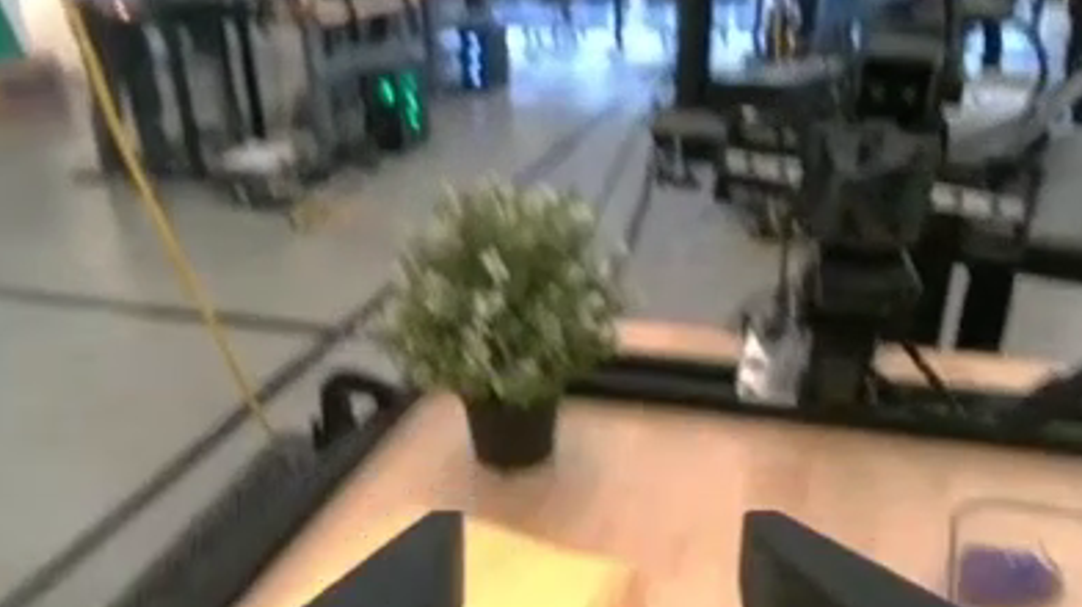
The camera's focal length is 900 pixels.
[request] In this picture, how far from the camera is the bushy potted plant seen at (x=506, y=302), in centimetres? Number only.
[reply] 59.1
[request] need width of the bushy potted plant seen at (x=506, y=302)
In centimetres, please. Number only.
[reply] 15.2
